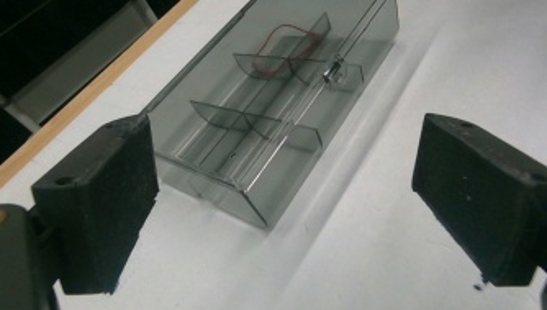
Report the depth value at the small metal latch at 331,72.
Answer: Roughly 20.7cm.
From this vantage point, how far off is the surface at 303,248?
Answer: Roughly 19.3cm.
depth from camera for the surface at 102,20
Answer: Roughly 159.9cm.
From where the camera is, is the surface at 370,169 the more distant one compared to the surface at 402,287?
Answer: Yep.
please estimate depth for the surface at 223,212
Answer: Roughly 23.0cm.
